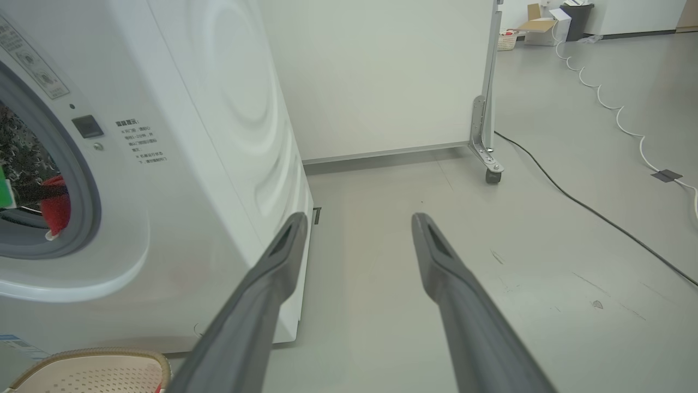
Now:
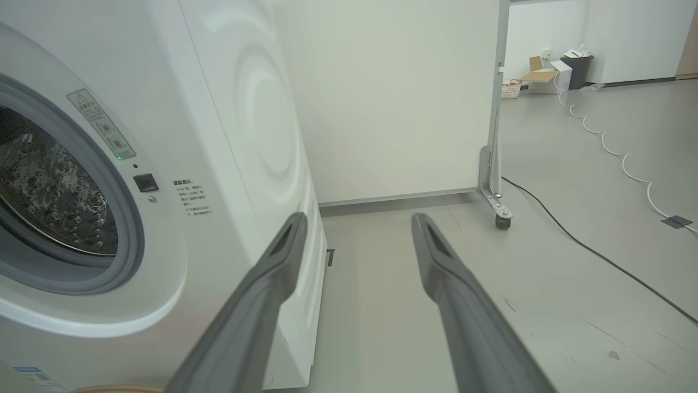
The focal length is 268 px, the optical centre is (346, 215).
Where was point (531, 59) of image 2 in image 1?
[529, 6]
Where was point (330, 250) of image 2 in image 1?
[317, 208]
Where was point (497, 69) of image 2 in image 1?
[495, 7]
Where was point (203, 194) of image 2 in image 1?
[153, 137]
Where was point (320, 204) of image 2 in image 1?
[304, 161]
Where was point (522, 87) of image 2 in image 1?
[519, 38]
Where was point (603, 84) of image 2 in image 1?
[601, 36]
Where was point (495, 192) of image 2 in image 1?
[487, 146]
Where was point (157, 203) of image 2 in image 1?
[105, 151]
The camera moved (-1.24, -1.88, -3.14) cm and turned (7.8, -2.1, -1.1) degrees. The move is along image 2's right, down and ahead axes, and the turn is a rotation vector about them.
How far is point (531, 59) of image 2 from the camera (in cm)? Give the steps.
Same point in image 1: (529, 6)
Lens distortion: too large to triangulate
Depth by eye ~ 295.6 cm
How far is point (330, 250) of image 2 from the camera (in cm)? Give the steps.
Same point in image 1: (317, 208)
Lens distortion: small
With the camera's turn undone = (317, 208) rotated by (-7.8, 2.1, 1.1) degrees = (327, 244)
Disparity in y = 244 - 250 = -6 px, too small to triangulate
Depth by eye ~ 90.1 cm
